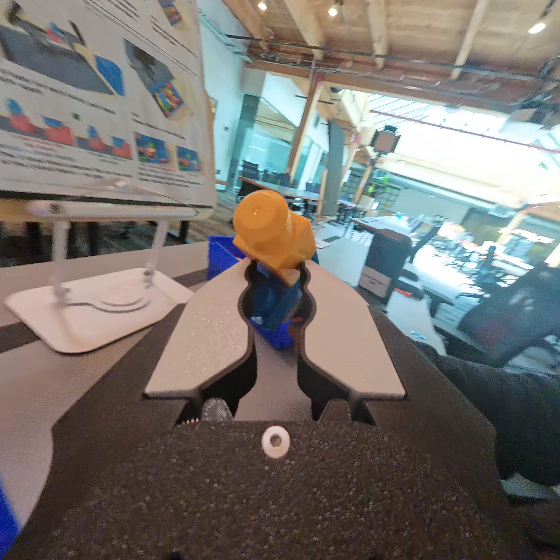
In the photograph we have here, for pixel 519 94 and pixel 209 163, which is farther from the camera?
pixel 519 94

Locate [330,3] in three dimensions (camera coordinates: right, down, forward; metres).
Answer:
(0.759, -4.177, 3.544)

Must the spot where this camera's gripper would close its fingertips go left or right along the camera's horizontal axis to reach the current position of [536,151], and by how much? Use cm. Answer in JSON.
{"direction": "right", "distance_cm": 502.7}

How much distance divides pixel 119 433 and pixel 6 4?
0.38m

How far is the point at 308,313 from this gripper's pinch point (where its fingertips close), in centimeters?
5.2

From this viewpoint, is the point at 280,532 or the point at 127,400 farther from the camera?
the point at 127,400

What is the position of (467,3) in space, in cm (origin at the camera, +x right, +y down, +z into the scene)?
(227.0, -333.4, 283.8)

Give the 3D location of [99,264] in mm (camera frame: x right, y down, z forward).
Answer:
(-365, -30, 473)

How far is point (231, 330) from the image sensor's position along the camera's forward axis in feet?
0.27

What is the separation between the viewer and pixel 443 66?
3568 millimetres

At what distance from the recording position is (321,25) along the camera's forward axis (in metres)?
4.07

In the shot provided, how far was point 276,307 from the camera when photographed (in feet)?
0.51

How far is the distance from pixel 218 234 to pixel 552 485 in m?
3.29

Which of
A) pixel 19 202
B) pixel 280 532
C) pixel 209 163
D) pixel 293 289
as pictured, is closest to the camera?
pixel 280 532

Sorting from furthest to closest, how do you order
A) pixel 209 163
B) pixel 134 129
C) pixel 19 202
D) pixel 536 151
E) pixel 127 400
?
pixel 536 151 > pixel 209 163 > pixel 134 129 > pixel 19 202 > pixel 127 400

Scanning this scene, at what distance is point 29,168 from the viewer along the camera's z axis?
0.23 metres

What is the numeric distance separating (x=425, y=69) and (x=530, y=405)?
559.2 cm

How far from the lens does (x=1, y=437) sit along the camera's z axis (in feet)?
0.66

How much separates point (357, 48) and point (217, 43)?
2.75m

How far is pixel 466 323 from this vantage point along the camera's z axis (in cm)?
114.7

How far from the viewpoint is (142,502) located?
41 mm

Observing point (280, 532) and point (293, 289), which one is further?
point (293, 289)

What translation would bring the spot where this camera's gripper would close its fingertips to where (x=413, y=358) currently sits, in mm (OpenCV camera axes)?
(42, 34, -71)

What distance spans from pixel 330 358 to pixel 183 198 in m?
0.40

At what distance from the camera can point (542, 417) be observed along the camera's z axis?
0.29 m

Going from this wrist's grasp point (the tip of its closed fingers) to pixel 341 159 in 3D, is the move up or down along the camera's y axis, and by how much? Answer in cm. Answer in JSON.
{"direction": "up", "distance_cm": 67.3}

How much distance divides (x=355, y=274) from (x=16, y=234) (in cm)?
238.7
